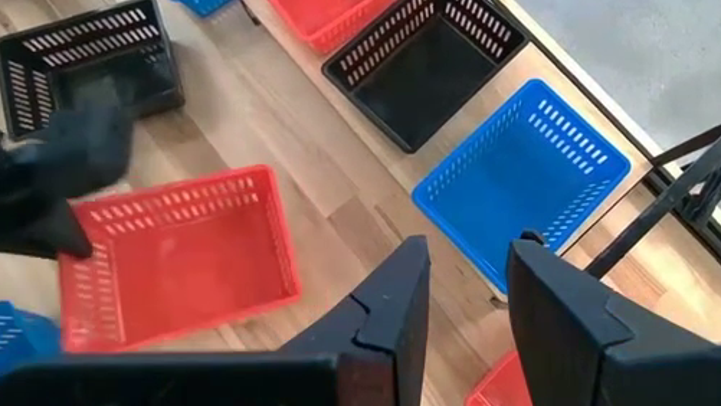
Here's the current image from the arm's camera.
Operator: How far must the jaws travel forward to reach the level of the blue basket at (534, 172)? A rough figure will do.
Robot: 32 cm
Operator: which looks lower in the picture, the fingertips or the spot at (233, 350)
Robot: The spot at (233, 350)
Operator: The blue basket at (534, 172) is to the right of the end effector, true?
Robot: Yes
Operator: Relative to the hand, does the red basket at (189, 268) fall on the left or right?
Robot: Left
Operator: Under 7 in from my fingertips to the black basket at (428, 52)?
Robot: No
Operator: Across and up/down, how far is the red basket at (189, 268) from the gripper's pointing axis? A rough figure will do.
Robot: Left by 24 cm and down by 18 cm
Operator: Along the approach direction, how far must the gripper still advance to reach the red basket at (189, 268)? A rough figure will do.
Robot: 29 cm
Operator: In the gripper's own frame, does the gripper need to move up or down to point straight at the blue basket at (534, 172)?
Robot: Down
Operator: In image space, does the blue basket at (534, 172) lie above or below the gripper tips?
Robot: Above
